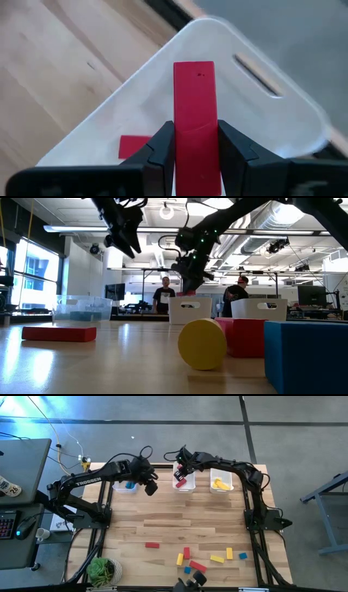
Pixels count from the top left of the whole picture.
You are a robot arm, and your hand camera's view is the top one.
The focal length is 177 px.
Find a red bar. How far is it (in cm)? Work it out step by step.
Pixel: (195, 92)
Opposite edges: (174, 129), (217, 128)
Size in pixels = √((217 − 174)² + (129 − 128)²) = 43 px
Actual size ≈ 2.3 cm
Distance from the camera = focal length × actual size / size in pixels = 177 × 2.3 / 43 = 9.5 cm
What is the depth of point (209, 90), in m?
0.095
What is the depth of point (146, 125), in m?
0.205
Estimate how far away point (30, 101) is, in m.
0.209
